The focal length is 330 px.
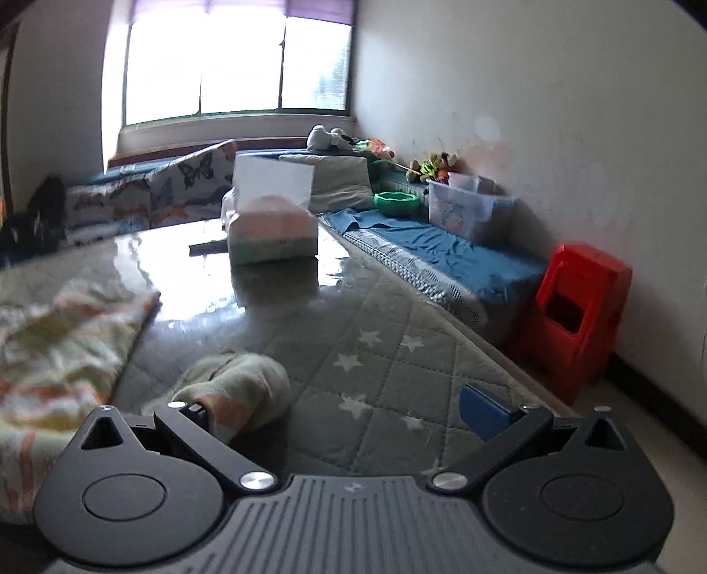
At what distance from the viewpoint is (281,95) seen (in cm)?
238.7

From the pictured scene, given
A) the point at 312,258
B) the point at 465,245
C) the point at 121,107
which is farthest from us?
the point at 121,107

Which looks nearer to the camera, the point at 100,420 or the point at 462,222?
the point at 100,420

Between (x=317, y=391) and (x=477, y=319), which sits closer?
(x=317, y=391)

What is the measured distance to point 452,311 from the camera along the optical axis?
1038mm

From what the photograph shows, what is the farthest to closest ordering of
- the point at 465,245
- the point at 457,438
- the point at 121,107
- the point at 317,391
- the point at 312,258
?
the point at 121,107 > the point at 465,245 > the point at 312,258 > the point at 317,391 > the point at 457,438

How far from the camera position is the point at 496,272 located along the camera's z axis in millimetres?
1195

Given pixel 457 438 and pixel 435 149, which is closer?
pixel 457 438

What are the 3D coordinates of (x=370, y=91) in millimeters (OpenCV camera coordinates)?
(147, -1823, 2363)

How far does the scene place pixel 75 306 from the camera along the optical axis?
26.1 cm

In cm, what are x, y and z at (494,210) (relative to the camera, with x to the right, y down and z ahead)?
(66.6, -45.1, 140.8)

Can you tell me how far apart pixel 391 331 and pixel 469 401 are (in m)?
0.180

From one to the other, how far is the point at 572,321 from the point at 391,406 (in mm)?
1117

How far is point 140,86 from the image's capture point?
1.798 metres

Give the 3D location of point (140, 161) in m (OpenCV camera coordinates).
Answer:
(-1.474, -0.998, 1.766)

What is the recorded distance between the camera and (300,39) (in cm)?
218.7

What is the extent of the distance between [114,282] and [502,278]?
119.5cm

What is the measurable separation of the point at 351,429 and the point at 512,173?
66.72 inches

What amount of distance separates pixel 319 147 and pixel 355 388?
7.088 ft

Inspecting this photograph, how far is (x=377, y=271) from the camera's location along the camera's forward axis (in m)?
0.413

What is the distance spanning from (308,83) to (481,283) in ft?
8.142

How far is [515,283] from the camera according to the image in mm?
1141

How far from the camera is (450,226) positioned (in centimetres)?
159.9
